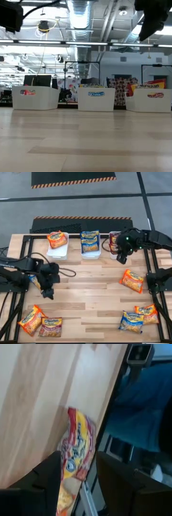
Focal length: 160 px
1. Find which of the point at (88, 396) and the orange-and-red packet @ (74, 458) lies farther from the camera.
point at (88, 396)
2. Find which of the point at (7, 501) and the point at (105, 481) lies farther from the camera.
point at (105, 481)
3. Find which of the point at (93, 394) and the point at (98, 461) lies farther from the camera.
point at (93, 394)
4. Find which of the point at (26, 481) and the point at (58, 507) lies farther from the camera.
point at (58, 507)
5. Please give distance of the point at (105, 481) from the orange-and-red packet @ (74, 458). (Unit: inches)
6.5
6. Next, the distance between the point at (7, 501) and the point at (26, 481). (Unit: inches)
1.1
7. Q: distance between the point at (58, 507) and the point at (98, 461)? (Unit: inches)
8.0
